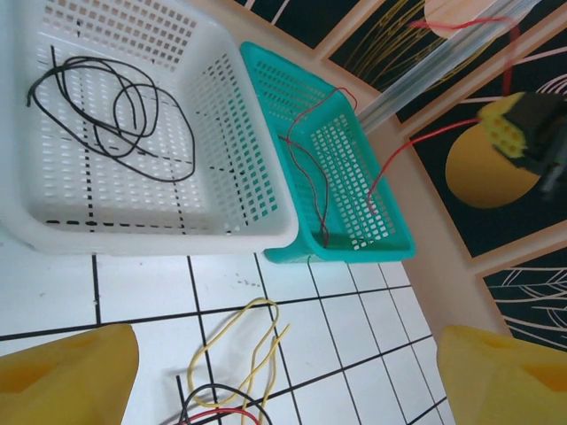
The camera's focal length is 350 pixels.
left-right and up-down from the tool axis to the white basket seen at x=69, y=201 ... left by 20.6 centimetres; down by 6.4 centimetres
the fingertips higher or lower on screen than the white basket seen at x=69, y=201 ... lower
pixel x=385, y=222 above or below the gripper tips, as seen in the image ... above
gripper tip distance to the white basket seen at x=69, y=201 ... 31.8 centimetres
